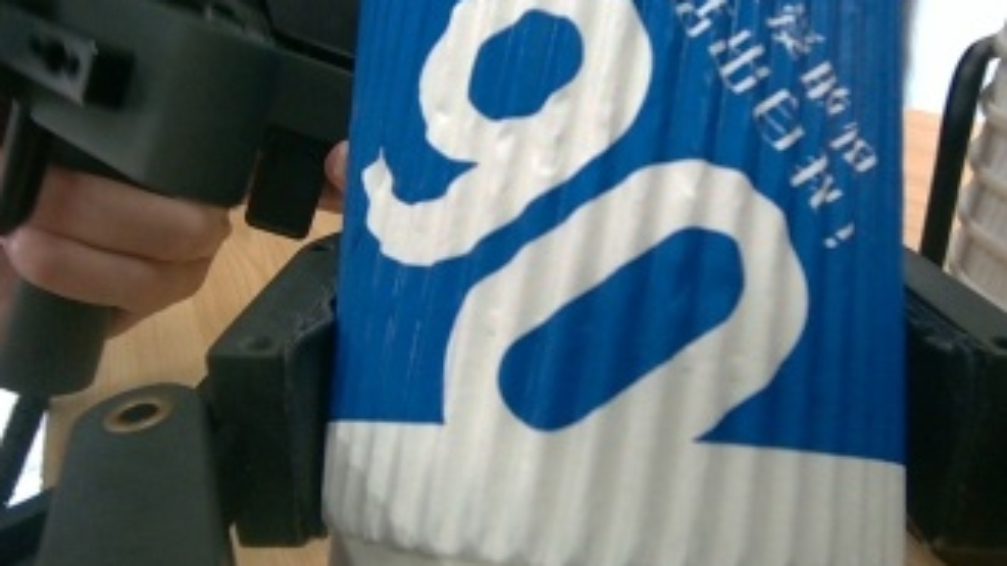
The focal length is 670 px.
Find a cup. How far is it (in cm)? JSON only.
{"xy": [628, 246], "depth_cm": 5.6}
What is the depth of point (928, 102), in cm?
174.1
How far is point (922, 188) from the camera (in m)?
0.399
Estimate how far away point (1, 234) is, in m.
0.127
